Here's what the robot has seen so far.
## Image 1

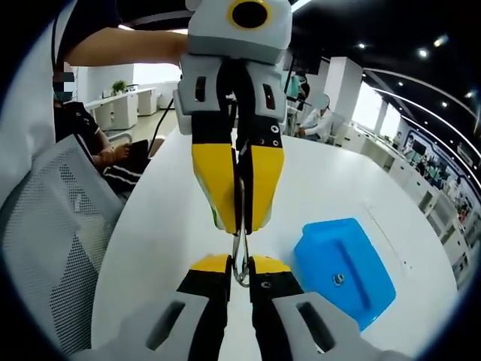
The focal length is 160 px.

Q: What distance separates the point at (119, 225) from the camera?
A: 7.6 inches
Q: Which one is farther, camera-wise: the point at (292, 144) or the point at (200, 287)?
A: The point at (292, 144)
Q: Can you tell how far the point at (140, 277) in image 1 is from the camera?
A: 5.7 inches
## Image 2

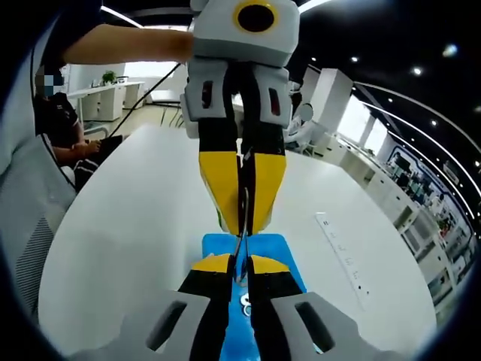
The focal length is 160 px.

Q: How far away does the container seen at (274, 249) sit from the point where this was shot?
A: 9.1 inches
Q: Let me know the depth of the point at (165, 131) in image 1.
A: 98.3 inches
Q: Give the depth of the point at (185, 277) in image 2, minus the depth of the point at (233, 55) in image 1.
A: 3.5 inches
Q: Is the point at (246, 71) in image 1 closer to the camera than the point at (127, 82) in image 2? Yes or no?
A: Yes
